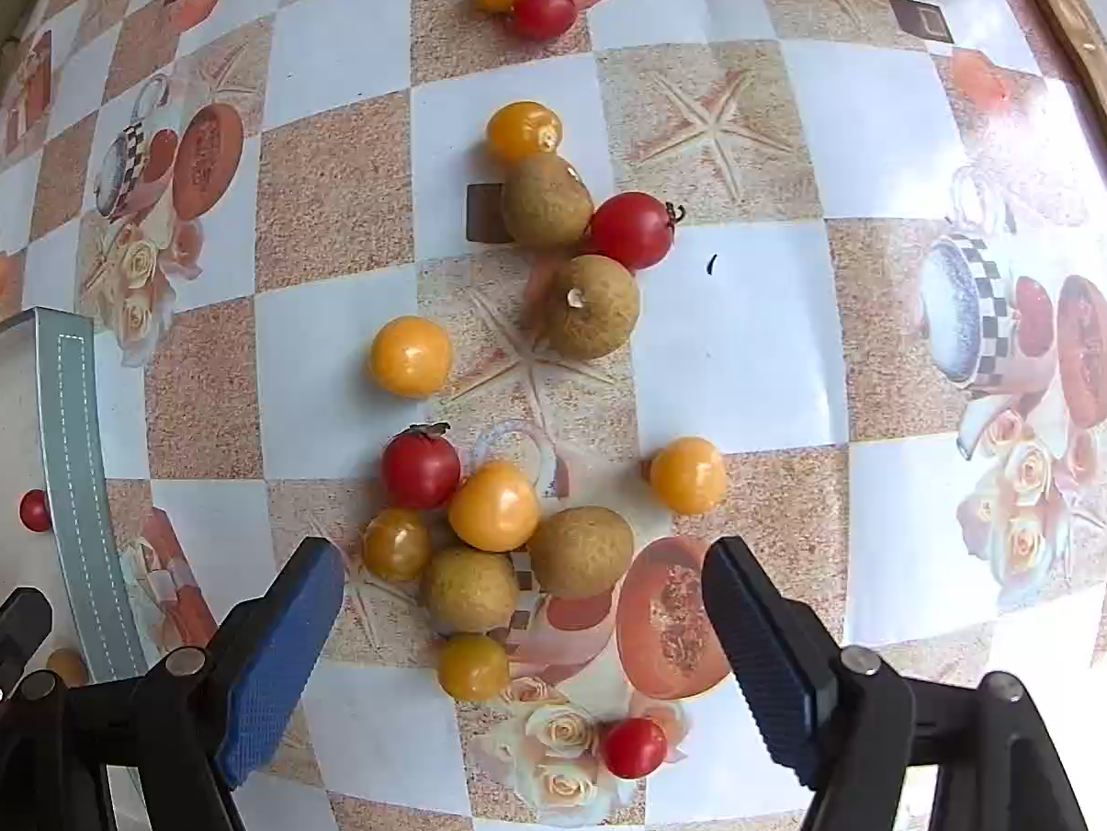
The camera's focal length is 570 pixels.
**Question:** What camera-frame translation would place the dark tomato at (542, 9) exactly where the small red tomato at (420, 466) is (left/right, up/down, forward/back)? (Unit: centimetres)
**Answer:** left: 3.4 centimeters, down: 14.1 centimeters, forward: 0.3 centimeters

**Question:** Compared with 0.9 centimeters, is the small red tomato at (420, 466) narrower?
**Answer:** no

